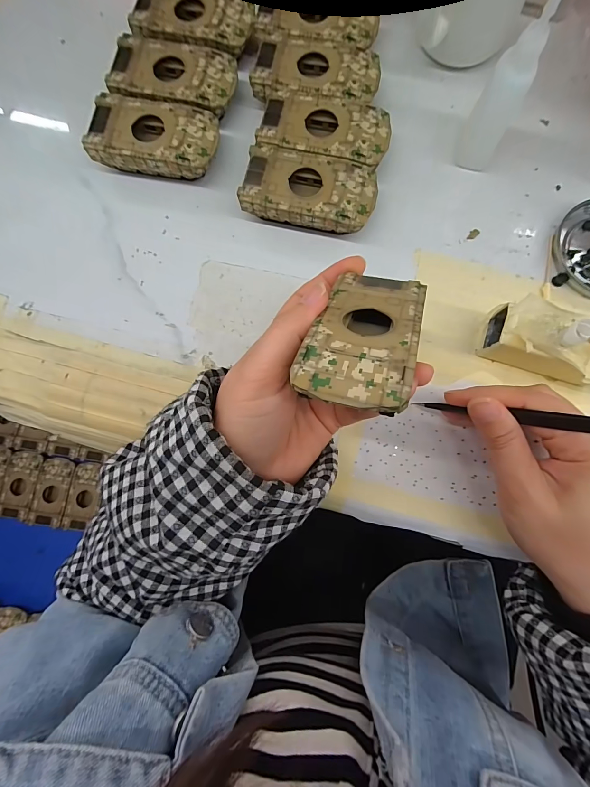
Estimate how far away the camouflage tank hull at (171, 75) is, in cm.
27.7
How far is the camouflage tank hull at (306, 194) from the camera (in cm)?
25.9
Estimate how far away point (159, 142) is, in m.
0.257
